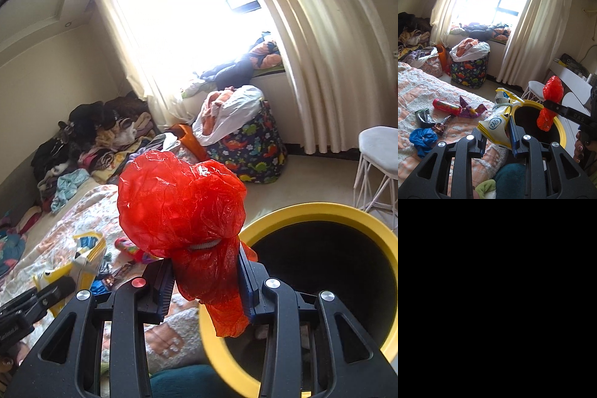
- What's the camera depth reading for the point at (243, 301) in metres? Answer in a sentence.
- The z-distance from the camera to the point at (243, 301) is 0.08 m.
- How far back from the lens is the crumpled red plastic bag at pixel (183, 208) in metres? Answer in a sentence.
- As far as I can tell, the crumpled red plastic bag at pixel (183, 208) is 0.09 m from the camera.
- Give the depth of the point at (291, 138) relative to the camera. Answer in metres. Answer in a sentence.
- The point at (291, 138) is at a depth of 1.18 m.
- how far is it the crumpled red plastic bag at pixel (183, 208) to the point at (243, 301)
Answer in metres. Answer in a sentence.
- The real-world distance between the crumpled red plastic bag at pixel (183, 208) and the point at (243, 301) is approximately 0.05 m.
